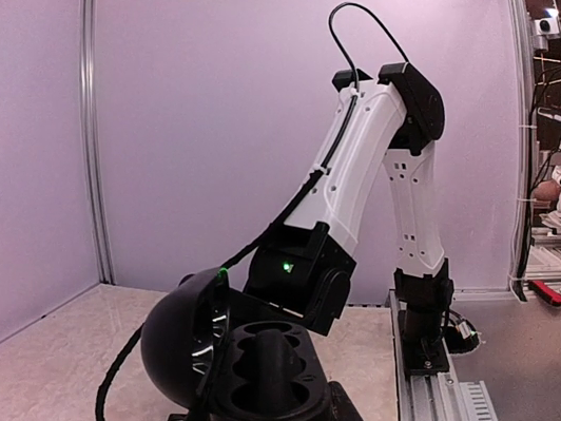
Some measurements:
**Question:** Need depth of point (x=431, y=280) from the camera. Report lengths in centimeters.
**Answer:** About 51.0 centimeters.

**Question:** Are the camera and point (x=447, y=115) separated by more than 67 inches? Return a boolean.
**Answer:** False

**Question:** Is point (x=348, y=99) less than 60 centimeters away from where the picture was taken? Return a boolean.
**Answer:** True

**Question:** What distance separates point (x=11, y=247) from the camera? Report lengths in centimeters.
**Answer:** About 63.3 centimeters.

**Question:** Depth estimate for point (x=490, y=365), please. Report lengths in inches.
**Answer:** About 18.8 inches.

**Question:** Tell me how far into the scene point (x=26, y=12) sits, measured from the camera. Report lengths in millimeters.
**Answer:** About 615 millimeters.

